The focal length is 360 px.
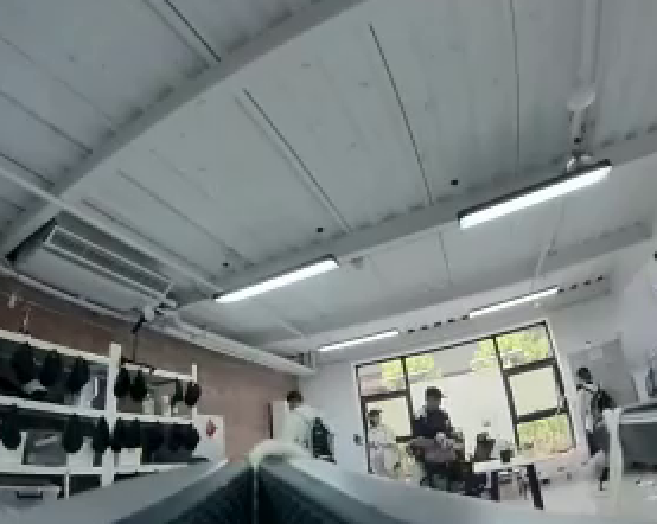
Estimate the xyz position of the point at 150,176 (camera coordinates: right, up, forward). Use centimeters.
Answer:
(-121.8, 61.8, 225.8)

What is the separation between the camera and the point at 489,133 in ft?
7.997

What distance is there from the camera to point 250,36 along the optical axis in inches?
61.78

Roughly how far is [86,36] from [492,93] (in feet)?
7.550

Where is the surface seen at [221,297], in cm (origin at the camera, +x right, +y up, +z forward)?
(-99.4, -33.2, 322.2)

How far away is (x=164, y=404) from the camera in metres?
2.898

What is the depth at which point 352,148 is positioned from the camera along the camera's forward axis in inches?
94.14

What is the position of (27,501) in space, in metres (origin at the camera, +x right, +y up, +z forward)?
(-1.798, -1.502, 1.430)

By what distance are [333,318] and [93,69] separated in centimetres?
426.5

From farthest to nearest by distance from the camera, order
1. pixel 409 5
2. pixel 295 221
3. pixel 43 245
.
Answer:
1. pixel 295 221
2. pixel 43 245
3. pixel 409 5

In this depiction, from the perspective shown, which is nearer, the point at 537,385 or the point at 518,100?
the point at 518,100

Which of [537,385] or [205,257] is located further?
[537,385]

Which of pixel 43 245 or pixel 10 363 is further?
pixel 43 245

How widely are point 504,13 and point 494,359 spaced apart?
505.9 cm

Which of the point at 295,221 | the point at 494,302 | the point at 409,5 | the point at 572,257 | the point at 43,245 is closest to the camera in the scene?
the point at 409,5

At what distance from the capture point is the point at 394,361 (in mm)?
5436

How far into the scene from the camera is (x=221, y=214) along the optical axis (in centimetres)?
277.7

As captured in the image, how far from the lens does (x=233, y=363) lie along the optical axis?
494.7 cm

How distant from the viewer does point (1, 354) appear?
1663mm

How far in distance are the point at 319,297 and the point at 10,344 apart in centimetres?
342.2

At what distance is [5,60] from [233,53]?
3.961 feet

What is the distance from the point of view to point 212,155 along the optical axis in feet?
7.278

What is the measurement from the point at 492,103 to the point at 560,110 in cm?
57.9
